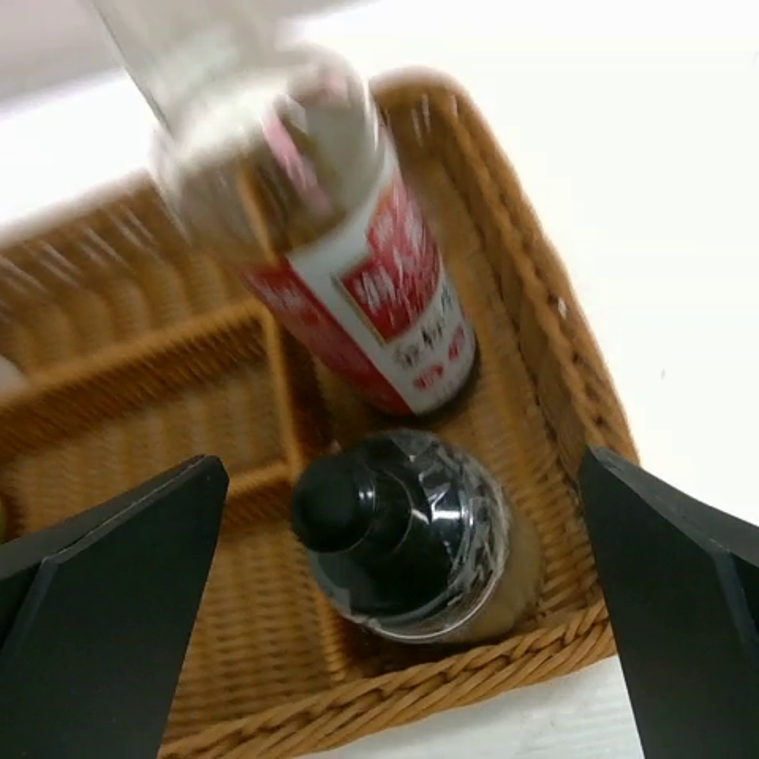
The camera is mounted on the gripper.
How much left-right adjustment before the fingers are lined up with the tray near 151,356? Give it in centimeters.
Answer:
12.7 centimeters left
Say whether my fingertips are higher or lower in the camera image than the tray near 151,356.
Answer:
lower
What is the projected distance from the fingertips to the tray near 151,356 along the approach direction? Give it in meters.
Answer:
approx. 0.126 meters
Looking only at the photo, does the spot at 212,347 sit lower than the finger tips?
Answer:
no
